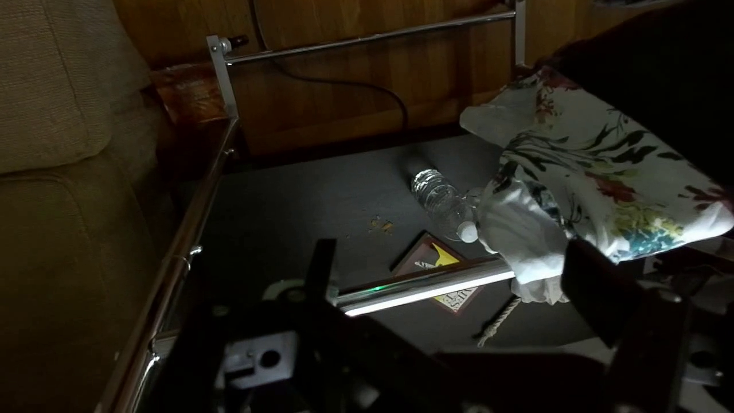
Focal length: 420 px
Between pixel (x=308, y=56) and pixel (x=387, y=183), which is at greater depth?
pixel (x=308, y=56)
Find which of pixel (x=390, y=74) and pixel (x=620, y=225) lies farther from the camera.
pixel (x=390, y=74)
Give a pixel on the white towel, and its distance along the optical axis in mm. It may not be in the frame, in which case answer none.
(x=607, y=165), 405 mm
